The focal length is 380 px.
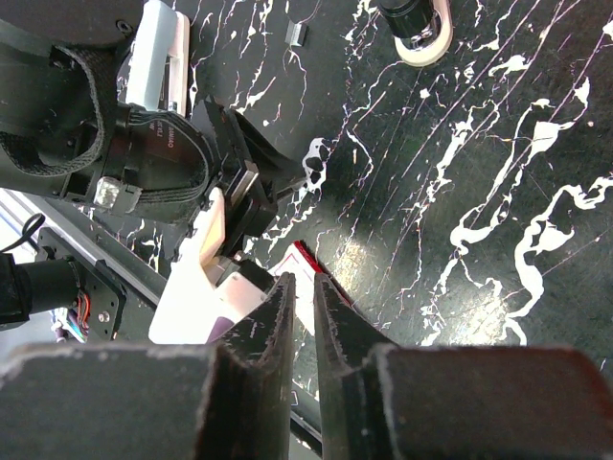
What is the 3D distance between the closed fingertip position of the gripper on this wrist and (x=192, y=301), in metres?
0.048

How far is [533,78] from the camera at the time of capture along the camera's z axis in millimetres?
225

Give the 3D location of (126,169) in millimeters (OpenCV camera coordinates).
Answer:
(-88, -31, 179)

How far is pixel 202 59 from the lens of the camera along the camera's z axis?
1.183ft

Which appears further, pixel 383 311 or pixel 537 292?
pixel 383 311

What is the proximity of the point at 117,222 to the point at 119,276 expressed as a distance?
6.6 cm

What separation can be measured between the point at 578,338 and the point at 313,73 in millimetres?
260

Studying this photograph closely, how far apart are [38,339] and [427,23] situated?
26.31 inches

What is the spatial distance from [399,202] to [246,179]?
0.433 feet

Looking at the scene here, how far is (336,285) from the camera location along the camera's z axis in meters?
0.125

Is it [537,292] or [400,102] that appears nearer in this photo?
[537,292]

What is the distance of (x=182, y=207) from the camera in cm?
19.9

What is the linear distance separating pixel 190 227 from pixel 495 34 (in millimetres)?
221

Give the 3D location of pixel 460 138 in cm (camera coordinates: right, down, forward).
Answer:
(10.0, -6.4, 24.8)

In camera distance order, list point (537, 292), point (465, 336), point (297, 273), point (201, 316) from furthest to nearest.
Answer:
point (297, 273)
point (465, 336)
point (537, 292)
point (201, 316)

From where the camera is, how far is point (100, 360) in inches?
1.32

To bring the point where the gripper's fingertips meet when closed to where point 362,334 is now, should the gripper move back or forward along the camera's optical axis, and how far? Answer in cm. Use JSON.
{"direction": "back", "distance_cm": 6.5}

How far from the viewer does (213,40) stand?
0.352 m

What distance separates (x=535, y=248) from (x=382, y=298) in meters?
0.108

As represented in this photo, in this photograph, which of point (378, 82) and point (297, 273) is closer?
point (378, 82)

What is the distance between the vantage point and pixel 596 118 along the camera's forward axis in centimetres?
21.1

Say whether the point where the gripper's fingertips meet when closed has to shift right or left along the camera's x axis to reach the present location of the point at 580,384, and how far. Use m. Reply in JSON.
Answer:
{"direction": "right", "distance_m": 0.025}

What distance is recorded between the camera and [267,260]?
1.103 feet

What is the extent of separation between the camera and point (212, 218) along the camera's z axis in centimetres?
17.6

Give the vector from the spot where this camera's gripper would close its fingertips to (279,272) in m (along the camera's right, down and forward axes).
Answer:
(-0.025, 0.014, 0.172)

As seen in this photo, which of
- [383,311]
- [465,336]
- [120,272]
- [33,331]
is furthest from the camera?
[33,331]

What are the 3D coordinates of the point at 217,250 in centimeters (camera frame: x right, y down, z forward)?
(-4.3, 0.8, 17.3)
